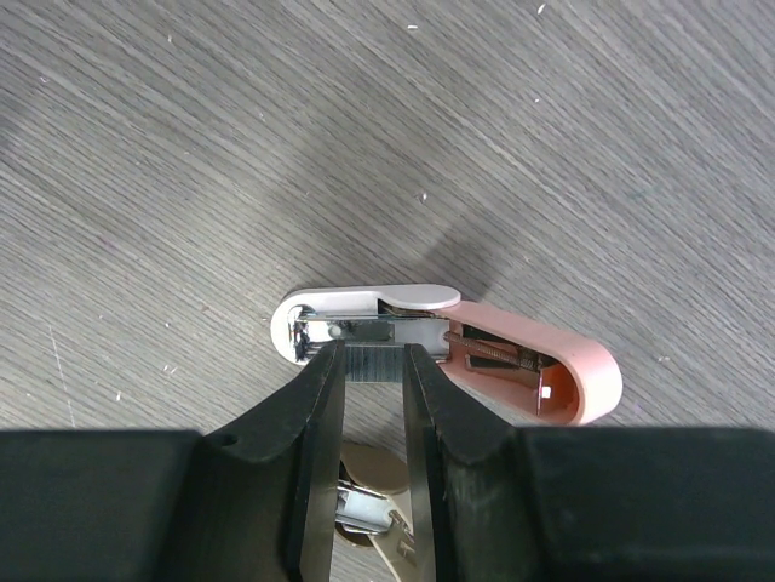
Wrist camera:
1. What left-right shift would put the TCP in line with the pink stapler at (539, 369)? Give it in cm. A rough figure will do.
Right by 5 cm
